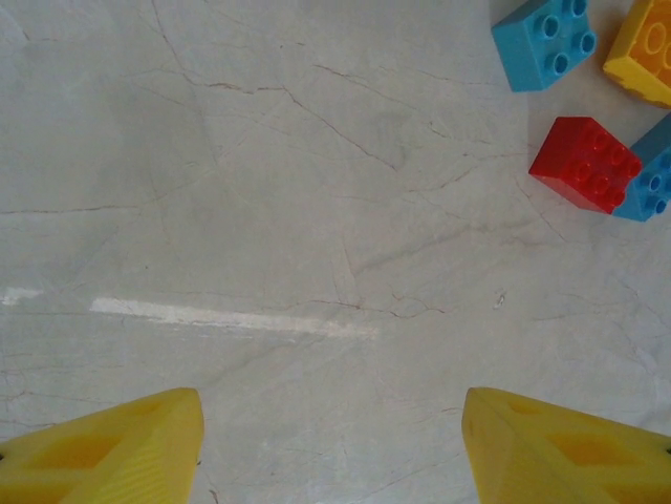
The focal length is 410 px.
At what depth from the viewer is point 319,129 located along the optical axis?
0.167m

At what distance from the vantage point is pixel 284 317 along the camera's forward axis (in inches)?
7.35

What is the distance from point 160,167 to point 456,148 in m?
0.130

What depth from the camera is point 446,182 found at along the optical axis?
0.196 m

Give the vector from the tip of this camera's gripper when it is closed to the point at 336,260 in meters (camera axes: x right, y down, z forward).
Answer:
(0.002, -0.032, 0.095)

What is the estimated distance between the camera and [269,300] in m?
0.182

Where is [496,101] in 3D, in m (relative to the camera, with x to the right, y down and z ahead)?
(0.079, -0.072, 0.193)

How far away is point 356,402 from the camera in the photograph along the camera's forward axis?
8.55 inches

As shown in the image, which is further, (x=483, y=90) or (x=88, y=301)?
(x=483, y=90)

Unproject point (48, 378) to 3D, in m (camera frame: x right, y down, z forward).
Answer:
(-0.109, 0.049, 0.158)

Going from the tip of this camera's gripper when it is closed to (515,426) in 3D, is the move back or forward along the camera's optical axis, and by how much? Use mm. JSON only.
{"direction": "back", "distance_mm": 23}

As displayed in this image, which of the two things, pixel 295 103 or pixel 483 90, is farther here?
pixel 483 90

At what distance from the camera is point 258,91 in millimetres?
155

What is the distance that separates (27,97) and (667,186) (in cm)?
30.0

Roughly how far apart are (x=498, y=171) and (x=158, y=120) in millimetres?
157

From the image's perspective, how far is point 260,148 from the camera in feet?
0.529

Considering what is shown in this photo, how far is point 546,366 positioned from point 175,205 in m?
0.246

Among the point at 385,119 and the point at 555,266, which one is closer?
the point at 385,119

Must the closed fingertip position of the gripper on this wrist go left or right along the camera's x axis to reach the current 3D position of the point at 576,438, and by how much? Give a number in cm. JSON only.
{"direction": "right", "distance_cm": 4.1}

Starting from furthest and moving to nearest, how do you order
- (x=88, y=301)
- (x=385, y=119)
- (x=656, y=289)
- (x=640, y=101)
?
(x=656, y=289) > (x=640, y=101) > (x=385, y=119) > (x=88, y=301)

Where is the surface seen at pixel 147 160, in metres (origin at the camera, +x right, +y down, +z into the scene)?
(-0.066, -0.034, 0.148)

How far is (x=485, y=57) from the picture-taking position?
0.604 feet

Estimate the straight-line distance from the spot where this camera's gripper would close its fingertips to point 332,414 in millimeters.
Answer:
130

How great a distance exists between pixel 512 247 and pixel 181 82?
18.0 cm

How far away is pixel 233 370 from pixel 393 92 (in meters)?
0.140

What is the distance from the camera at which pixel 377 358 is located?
21.3 cm

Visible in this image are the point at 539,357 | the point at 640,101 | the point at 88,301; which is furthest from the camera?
the point at 539,357
